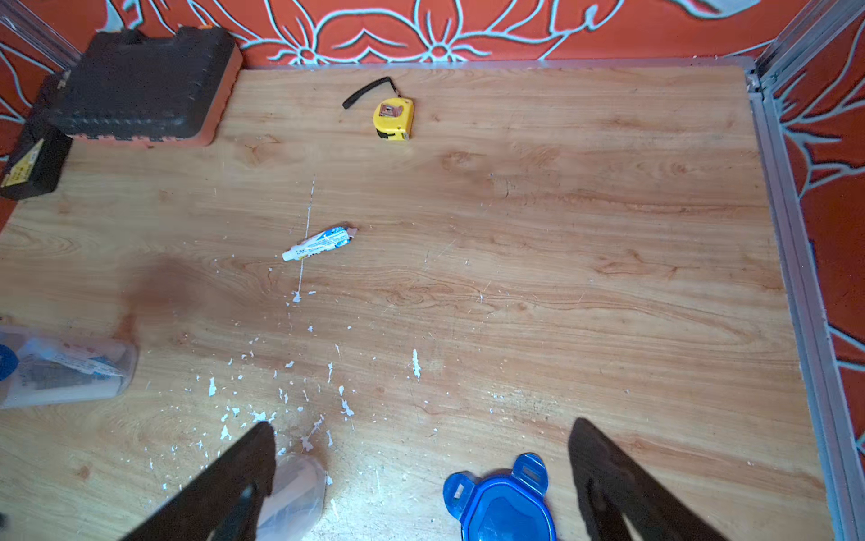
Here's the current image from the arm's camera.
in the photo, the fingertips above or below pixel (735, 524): above
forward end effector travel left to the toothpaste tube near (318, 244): 29.6 cm
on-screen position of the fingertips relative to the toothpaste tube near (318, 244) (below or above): below
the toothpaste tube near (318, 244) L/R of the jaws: left
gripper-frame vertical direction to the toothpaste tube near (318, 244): down
